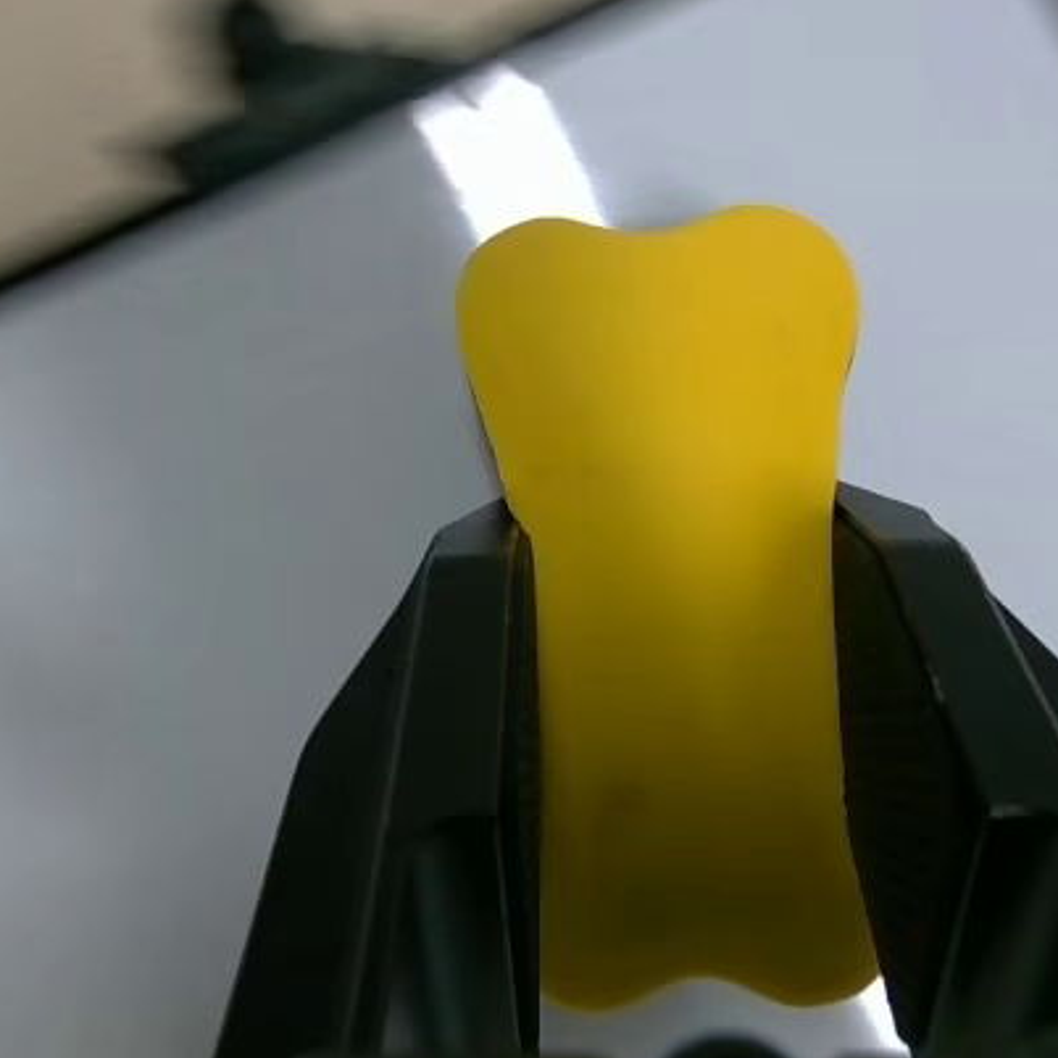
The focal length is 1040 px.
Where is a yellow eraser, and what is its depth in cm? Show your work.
Position in the image: (661, 388)
Edges: (656, 232), (676, 982)
Size in the image = sqrt((676 - 656)**2 + (982 - 232)**2) = 750 px
Actual size ~ 6.4 cm
Depth = focal length * actual size / size in the image = 1040 * 6.4 / 750 = 8.9 cm
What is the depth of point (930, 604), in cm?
7.5
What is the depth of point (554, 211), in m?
0.114
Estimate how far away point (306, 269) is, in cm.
11.1
